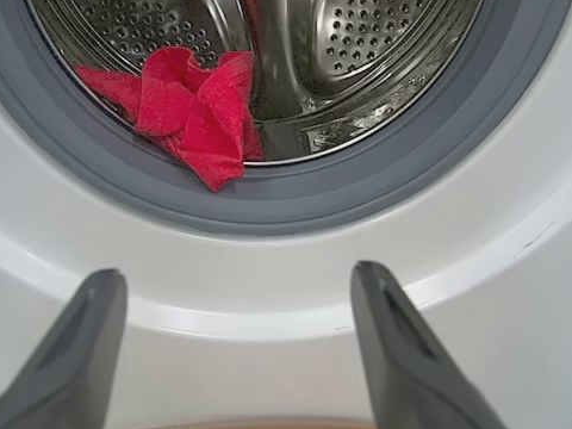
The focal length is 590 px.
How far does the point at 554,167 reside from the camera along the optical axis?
1.204 ft

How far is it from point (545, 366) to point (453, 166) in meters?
0.19

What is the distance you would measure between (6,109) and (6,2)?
0.193 feet

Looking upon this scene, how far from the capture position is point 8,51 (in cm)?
30.2

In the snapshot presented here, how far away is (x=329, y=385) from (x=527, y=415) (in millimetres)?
168

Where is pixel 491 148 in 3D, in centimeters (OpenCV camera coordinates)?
(12.5, -4.0, 36.1)

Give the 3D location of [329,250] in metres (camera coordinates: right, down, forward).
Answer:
(0.029, 0.024, 0.397)

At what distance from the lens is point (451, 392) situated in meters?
0.08

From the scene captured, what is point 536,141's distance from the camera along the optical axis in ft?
1.18

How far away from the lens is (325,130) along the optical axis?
42.0 cm

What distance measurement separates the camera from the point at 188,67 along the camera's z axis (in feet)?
1.33

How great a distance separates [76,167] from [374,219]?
19.1cm

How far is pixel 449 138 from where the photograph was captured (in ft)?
1.15

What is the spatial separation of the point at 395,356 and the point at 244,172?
32.2cm

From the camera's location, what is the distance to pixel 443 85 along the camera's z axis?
0.36 metres

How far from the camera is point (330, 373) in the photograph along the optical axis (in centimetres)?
44.2

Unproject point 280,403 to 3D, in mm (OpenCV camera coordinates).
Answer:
(-4, 145, 458)
